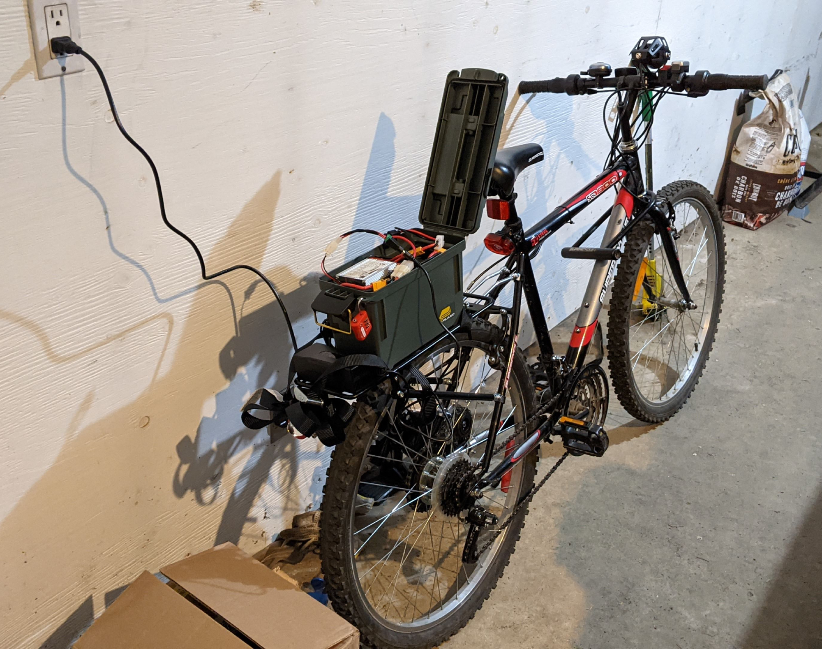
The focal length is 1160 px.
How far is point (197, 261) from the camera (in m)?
2.016
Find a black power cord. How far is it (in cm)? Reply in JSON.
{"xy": [75, 48], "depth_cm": 171.4}
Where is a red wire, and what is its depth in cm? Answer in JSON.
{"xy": [392, 259], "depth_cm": 203.5}
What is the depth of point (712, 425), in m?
2.859
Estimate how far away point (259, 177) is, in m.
2.052
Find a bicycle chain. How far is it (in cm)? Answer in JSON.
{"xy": [533, 487], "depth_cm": 243.3}
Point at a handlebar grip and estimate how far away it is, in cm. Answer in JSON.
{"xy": [550, 85], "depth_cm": 240.1}
